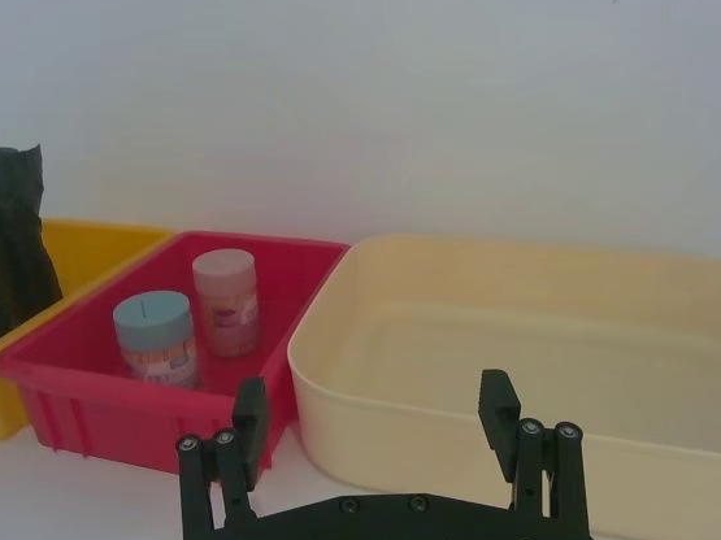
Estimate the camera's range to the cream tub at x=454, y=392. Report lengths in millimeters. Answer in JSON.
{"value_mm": 397}
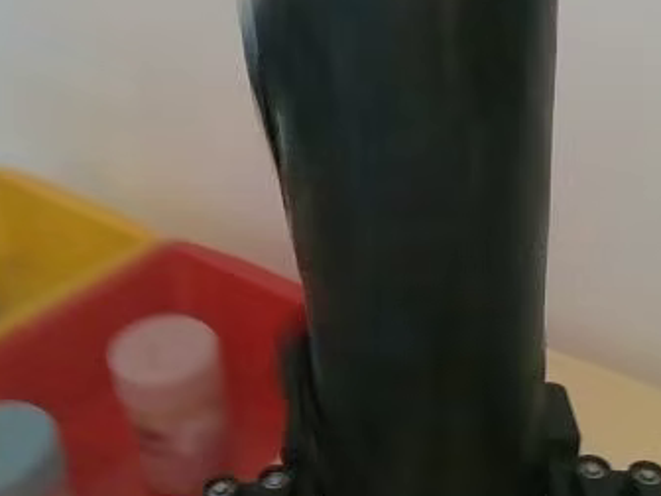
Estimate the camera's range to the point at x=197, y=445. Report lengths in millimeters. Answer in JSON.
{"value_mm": 387}
